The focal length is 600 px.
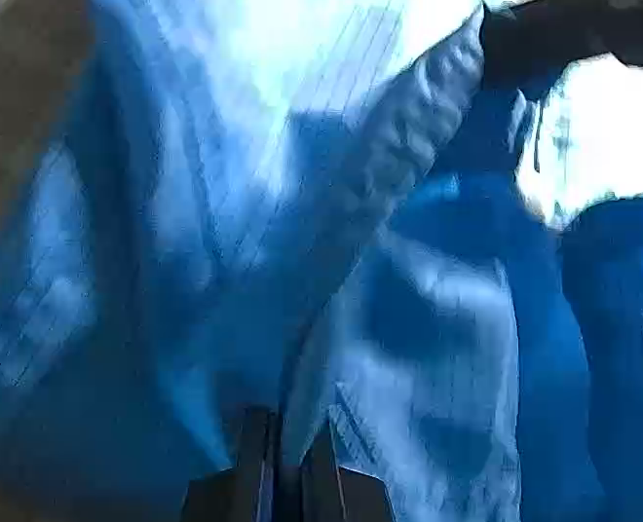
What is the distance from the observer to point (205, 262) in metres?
0.147

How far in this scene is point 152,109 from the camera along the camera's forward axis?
150mm

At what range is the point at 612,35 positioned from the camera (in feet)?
0.474

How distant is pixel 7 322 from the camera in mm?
133

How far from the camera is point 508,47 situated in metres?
0.166

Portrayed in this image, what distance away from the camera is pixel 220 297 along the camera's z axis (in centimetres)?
14.6

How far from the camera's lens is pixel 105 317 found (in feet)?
0.466

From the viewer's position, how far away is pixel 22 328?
0.134 metres

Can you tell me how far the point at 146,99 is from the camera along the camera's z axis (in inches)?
5.94
